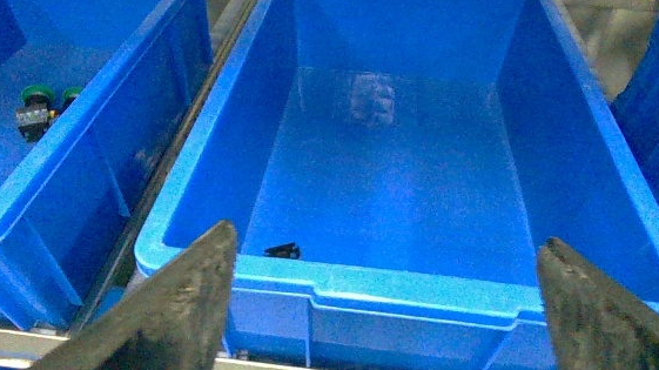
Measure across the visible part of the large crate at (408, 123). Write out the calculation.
Actual size ≈ 35.3 cm
Edges: (184, 149), (652, 196)
Size in pixels = √((652 - 184)² + (196 - 149)²) = 470 px
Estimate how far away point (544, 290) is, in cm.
9.2
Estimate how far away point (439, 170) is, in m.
0.59
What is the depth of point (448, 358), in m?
0.35
